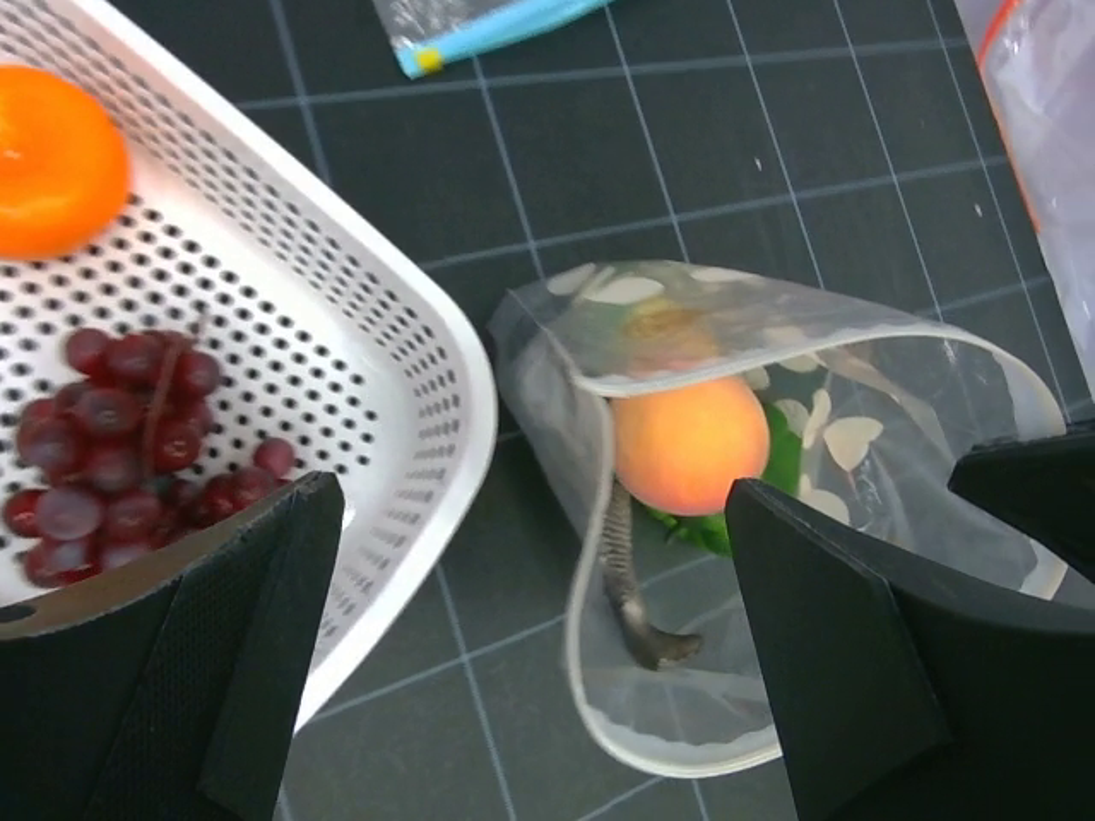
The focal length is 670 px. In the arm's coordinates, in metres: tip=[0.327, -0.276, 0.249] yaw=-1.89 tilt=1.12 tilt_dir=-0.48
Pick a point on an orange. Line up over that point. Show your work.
Orange: pixel (52, 165)
Where the gripper would land: (428, 527)
Offset right in the picture ≈ -0.161 m
Offset up in the picture ≈ 0.150 m
Picture right, in the arm's axes = (cos(yaw), sin(yaw)) = (cos(-1.89), sin(-1.89)) = (-0.314, -0.949)
Picture up, in the arm's axes = (-sin(yaw), cos(yaw)) = (0.949, -0.314)
Move = offset right × picture right + offset up × picture up = -0.161 × (-0.314, -0.949) + 0.150 × (0.949, -0.314) = (0.193, 0.106) m
New position = tip + move = (0.327, -0.276) + (0.193, 0.106) = (0.520, -0.170) m
Length of the move = √(0.193² + 0.106²) = 0.220 m
Lined up before moving (within 0.02 m)? 0.220 ≥ 0.02, so no
